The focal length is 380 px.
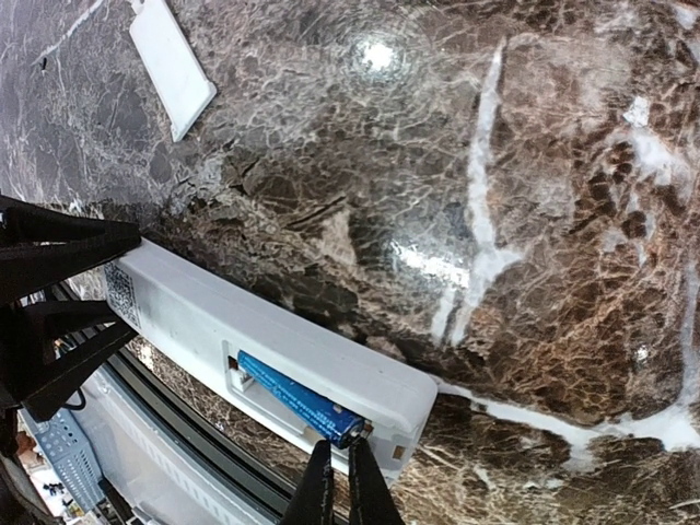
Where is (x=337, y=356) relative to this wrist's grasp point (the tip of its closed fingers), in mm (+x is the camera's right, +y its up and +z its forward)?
(-1, 28, 2)

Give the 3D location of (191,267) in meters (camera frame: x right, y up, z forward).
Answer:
(-0.052, -0.001, 0.126)

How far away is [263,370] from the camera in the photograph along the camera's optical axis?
0.331 ft

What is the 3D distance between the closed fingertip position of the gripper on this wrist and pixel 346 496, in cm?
6.2

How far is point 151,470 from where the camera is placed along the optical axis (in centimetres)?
28.4

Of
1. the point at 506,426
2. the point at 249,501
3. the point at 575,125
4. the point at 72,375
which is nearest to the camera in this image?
the point at 575,125

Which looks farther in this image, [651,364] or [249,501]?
[249,501]

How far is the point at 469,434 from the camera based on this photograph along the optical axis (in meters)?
0.096

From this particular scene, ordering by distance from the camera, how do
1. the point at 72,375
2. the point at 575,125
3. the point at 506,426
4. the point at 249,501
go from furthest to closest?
the point at 249,501, the point at 72,375, the point at 506,426, the point at 575,125

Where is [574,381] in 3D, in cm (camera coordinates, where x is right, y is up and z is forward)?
(5.7, -2.8, 7.5)

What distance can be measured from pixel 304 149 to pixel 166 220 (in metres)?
0.077

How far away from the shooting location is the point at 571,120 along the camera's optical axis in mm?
61

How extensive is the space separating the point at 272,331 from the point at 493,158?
72 millimetres

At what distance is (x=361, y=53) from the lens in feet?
0.261

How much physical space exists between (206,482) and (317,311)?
0.181m

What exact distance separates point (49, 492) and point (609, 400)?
3.343 m

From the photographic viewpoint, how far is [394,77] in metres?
0.078

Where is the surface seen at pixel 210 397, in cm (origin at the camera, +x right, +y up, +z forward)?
(-6.3, -6.5, 16.8)

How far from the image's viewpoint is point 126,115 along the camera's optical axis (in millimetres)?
139

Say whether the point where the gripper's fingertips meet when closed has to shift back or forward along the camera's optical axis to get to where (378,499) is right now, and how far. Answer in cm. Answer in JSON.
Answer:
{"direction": "back", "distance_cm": 2.9}

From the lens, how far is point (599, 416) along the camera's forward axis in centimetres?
7.3

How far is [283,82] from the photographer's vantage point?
9.3 centimetres

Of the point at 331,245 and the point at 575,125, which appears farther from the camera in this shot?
the point at 331,245

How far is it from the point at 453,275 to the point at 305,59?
6.6 centimetres

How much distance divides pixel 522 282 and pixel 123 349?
24.0 centimetres

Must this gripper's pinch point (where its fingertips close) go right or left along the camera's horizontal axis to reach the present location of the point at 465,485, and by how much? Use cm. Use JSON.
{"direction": "right", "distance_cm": 4.0}

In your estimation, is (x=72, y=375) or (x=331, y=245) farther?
(x=72, y=375)
